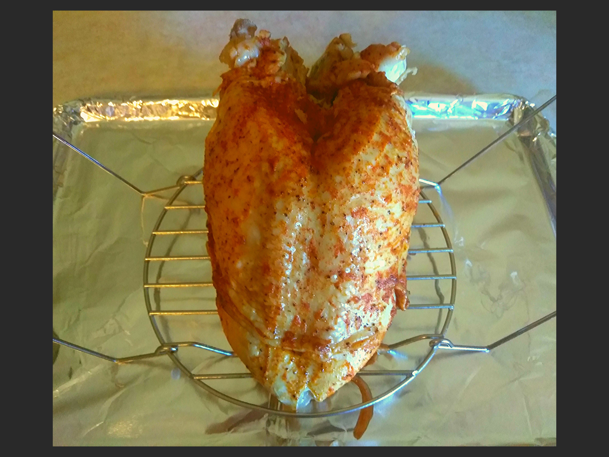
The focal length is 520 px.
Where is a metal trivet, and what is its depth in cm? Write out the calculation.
Position in the image: (276, 406)
Edges: (53, 340), (553, 314)
Size in pixels = √((553 - 53)² + (340 - 314)²) = 501 px
Actual size ≈ 26.7 cm
Distance = focal length × actual size / size in pixels = 520 × 26.7 / 501 = 27.7 cm
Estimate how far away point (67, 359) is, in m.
0.296
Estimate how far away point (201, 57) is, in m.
0.404
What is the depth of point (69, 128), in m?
0.372
